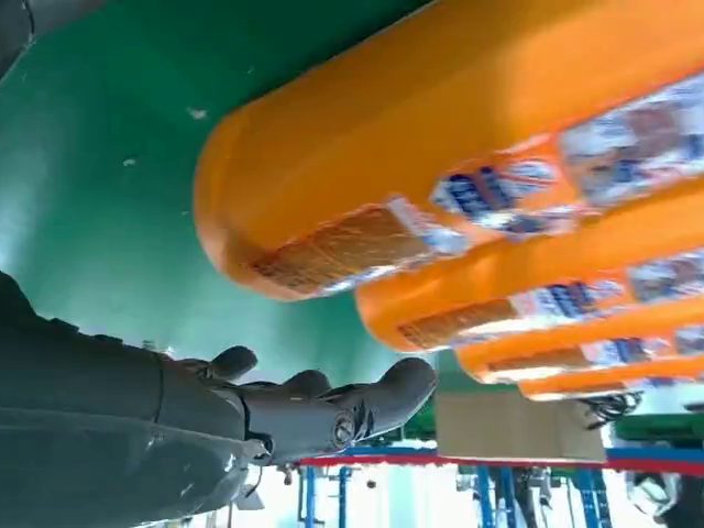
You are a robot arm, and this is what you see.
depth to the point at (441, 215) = 14.4cm
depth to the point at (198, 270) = 34.0cm
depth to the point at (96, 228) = 27.7cm
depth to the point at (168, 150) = 21.1cm
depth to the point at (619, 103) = 11.4cm
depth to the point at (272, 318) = 45.2cm
